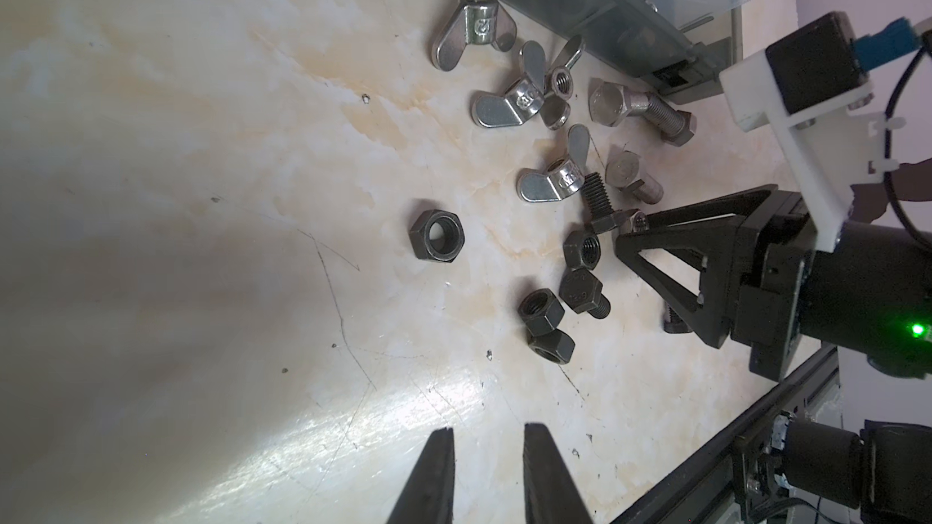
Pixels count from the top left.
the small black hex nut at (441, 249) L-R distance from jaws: left by 2cm
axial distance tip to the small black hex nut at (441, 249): 8cm
